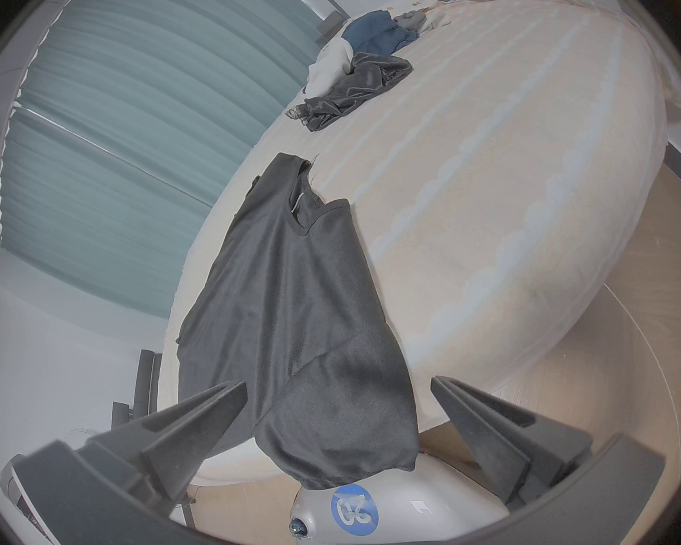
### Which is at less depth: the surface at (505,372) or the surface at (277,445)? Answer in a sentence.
The surface at (505,372) and the surface at (277,445) differ in depth, and the closer of them is the surface at (505,372).

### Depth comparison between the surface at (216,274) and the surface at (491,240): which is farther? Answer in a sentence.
Looking at the surface at (216,274) and the surface at (491,240), the one further back is the surface at (216,274).

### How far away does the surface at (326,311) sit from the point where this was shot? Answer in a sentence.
Seen from the camera, the surface at (326,311) lies at a depth of 16.0 centimeters.

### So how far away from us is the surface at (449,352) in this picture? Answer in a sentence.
From the look of it, the surface at (449,352) is 10.5 centimeters from the camera.

